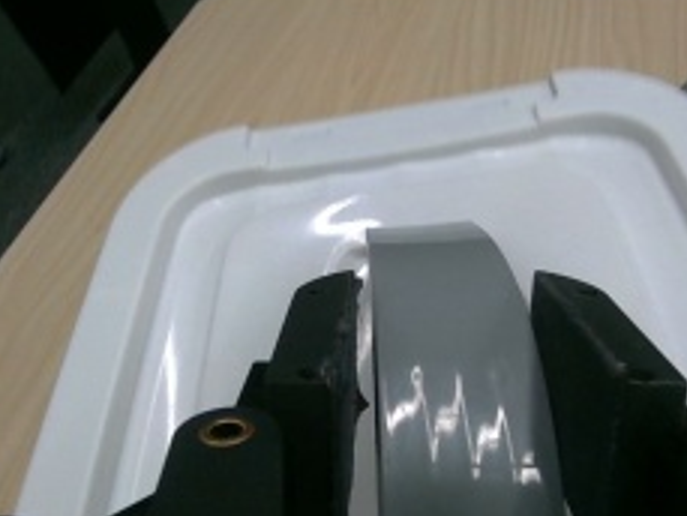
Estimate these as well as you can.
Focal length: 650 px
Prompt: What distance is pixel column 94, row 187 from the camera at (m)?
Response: About 0.426 m

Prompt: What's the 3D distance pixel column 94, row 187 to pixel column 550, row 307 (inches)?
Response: About 15.3 in

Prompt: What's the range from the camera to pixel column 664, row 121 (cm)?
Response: About 16.5 cm

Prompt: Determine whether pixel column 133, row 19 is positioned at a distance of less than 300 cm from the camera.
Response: Yes

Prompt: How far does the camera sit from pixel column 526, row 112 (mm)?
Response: About 180 mm

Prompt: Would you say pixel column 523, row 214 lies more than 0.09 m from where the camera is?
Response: Yes

